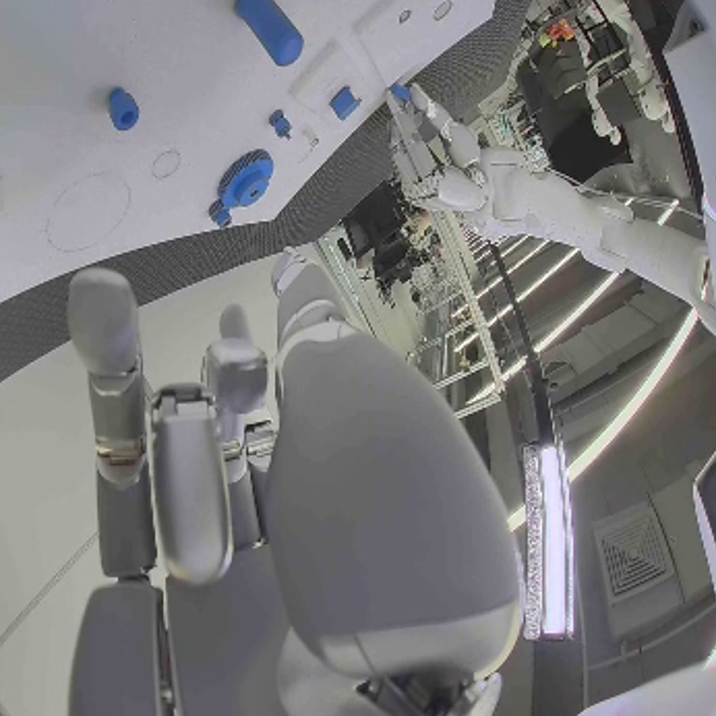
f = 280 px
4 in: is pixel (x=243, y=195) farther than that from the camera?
yes

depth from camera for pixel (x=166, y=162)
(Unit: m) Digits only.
0.156

